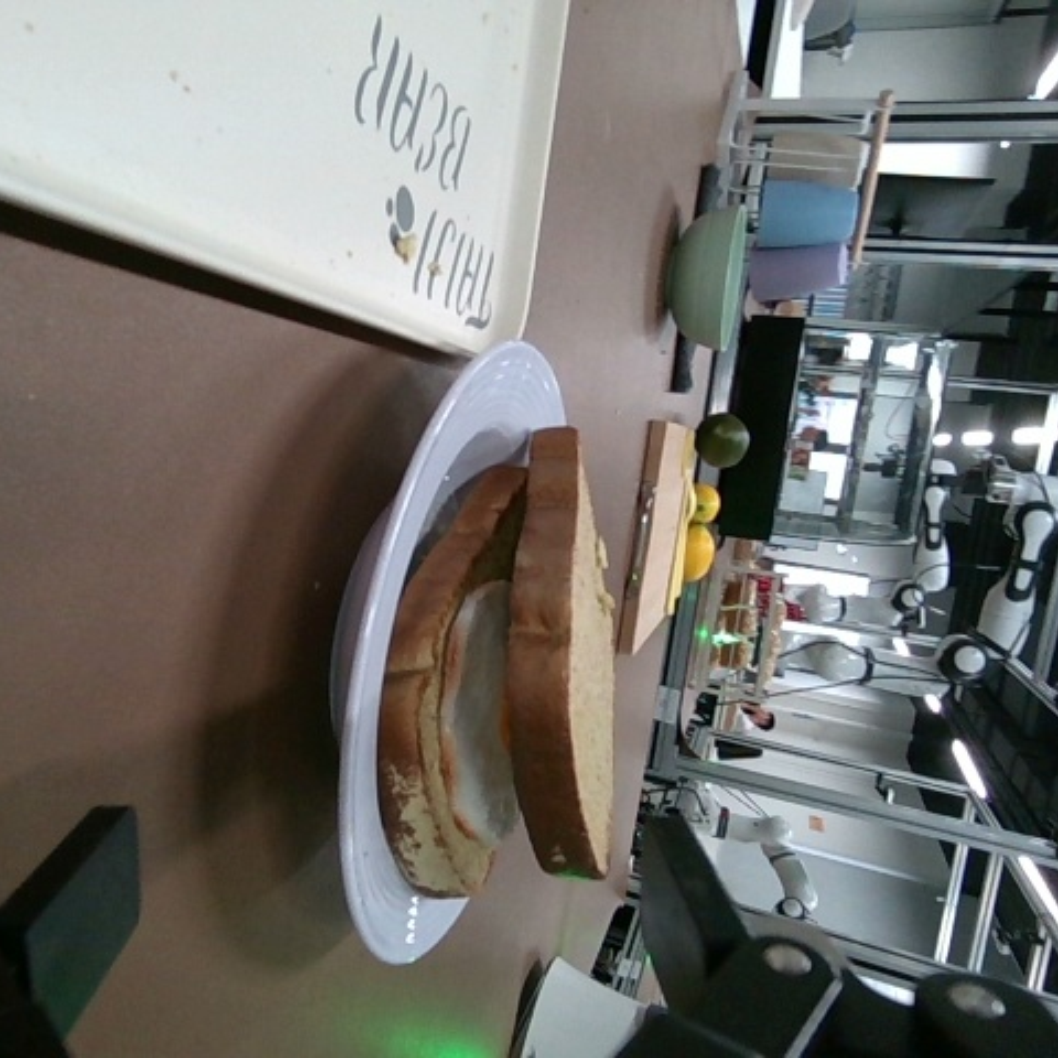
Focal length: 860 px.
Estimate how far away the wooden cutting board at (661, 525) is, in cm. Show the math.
Real size ≈ 23.9 cm
Edge pixels: (644, 641), (677, 423)
Apparent size = √((677 − 644)² + (641 − 423)²) = 220 px
Depth = focal length × real size ÷ apparent size = 860 × 23.9 ÷ 220 = 93.4 cm
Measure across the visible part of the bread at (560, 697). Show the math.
Real size ≈ 15.7 cm
Edge pixels: (560, 428), (560, 873)
Apparent size = 873 − 428 = 445 px
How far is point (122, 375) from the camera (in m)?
0.169
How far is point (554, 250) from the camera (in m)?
0.436
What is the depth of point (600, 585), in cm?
34.5
